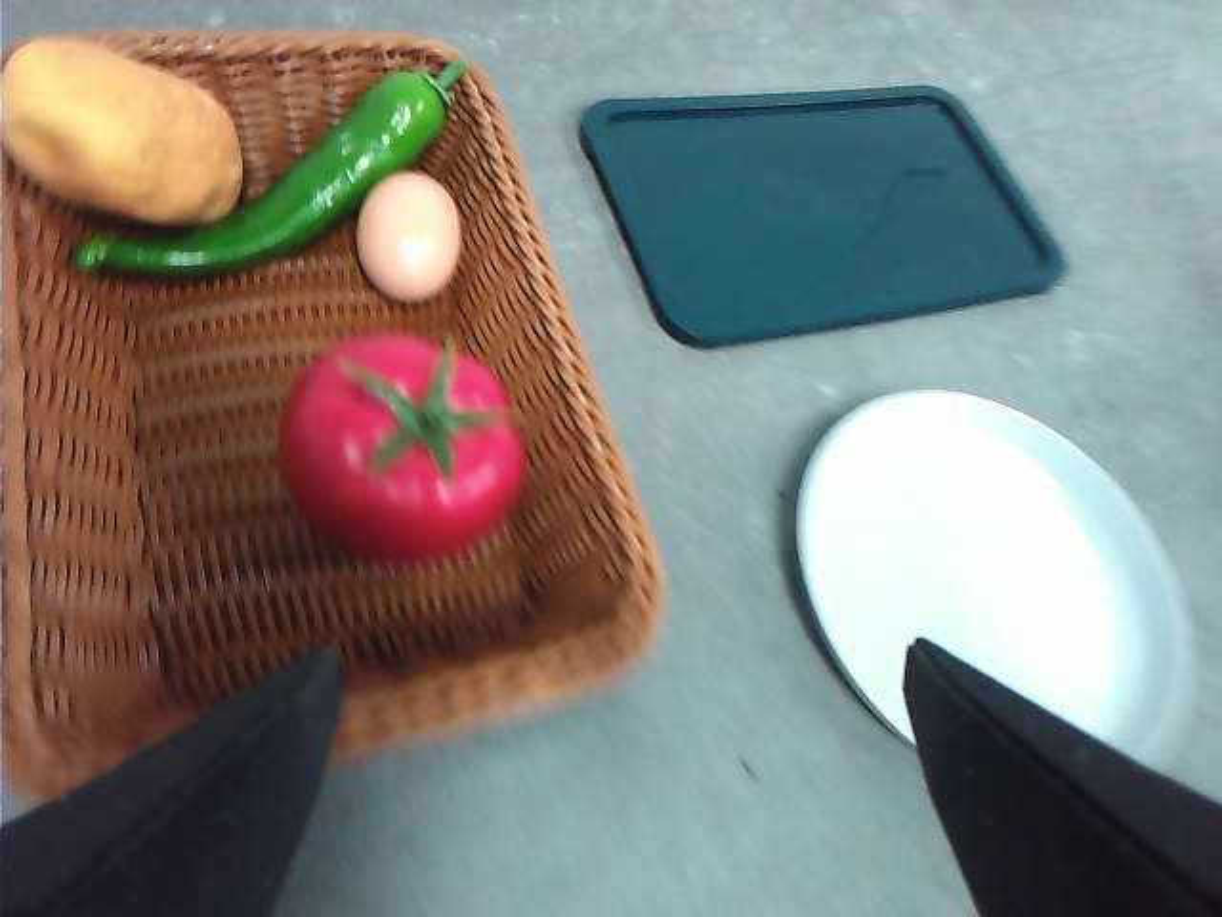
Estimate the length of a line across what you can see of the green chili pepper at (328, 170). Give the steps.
Real span ≈ 14.5 cm
Endpoints: (142, 273), (451, 103)
Apparent span = √((451 - 142)² + (273 - 103)²) = 353 px
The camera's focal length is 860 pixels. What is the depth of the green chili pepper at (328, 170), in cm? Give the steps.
Depth = focal length · real span / apparent span = 860 · 14.5 / 353 = 35.3 cm
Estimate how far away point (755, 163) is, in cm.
49.8
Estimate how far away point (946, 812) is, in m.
0.110
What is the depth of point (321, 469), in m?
0.280
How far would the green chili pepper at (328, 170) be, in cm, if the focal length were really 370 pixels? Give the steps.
Depth = focal length · real span / apparent span = 370 · 14.5 / 353 = 15.2 cm
